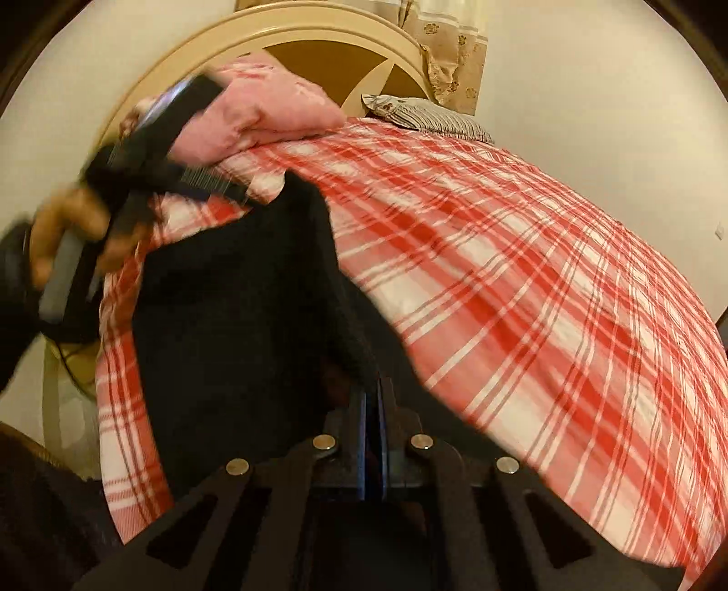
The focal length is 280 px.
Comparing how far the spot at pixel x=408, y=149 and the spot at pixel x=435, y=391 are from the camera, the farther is the spot at pixel x=408, y=149.
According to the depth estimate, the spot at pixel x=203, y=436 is 0.158 meters from the camera.
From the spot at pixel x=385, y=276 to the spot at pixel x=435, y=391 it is 0.137 meters.
